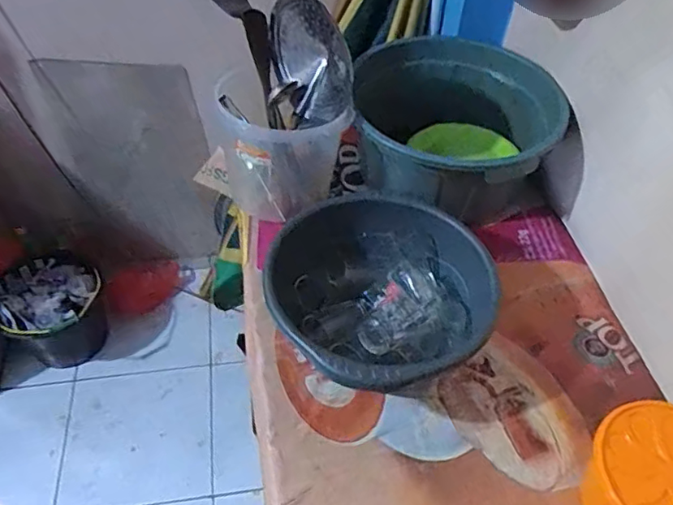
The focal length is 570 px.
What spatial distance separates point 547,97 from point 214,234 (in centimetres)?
116.9

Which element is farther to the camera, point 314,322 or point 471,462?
point 314,322

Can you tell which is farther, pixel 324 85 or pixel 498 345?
pixel 324 85

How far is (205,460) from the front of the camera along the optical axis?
1545mm

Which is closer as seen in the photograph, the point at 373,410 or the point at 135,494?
the point at 373,410

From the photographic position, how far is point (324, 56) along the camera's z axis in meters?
1.048

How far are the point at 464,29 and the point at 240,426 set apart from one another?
119.4 centimetres

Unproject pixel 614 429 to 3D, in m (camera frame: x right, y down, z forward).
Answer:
(0.363, 0.231, 0.747)

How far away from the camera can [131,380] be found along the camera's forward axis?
1.693 metres

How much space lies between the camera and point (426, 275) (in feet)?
3.085

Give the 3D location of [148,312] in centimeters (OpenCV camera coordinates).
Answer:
(-59.1, 18.8, 180.6)

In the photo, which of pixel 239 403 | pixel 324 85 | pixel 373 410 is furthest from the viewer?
pixel 239 403

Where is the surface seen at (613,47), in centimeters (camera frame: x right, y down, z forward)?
(46.6, -34.5, 96.3)

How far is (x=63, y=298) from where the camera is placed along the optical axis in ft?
5.077

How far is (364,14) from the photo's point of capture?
4.581 feet

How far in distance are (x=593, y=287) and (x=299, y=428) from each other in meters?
0.600

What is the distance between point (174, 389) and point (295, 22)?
44.36 inches

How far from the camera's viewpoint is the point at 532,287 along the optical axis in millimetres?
1046

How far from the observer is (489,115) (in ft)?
4.101

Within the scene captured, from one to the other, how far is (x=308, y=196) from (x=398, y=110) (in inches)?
11.24

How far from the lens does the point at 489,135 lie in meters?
1.259

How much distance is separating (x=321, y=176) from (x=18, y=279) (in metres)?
0.946

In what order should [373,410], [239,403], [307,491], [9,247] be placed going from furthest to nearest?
[239,403]
[9,247]
[373,410]
[307,491]
